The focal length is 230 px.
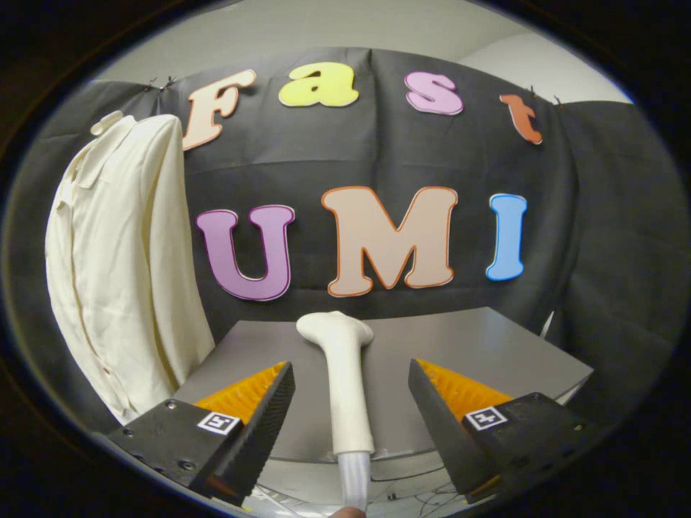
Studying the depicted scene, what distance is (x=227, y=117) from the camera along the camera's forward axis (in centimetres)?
48.4

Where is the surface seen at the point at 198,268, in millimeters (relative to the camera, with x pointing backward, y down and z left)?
(-581, 29, 433)

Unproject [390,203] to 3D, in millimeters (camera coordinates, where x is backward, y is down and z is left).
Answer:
(-528, -150, -105)

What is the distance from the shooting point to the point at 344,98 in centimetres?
47.9

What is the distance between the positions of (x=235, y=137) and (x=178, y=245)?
1.538 ft

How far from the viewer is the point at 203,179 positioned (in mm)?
516

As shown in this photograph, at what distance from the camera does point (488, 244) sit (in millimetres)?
547

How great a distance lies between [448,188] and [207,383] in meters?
0.67

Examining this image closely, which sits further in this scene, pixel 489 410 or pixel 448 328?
pixel 448 328

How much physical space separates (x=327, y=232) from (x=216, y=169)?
374 mm

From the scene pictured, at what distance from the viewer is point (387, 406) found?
21.6cm

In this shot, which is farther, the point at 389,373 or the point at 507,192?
the point at 507,192

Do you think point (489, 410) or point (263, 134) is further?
point (263, 134)

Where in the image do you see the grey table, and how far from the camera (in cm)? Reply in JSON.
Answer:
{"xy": [502, 345], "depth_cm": 31.0}

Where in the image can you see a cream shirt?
(121,266)

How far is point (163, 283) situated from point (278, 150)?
46.0cm

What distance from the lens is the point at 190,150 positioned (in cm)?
49.7

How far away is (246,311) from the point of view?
0.60 metres

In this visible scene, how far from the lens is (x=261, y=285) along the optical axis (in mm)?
579

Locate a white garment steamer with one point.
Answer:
(345, 381)
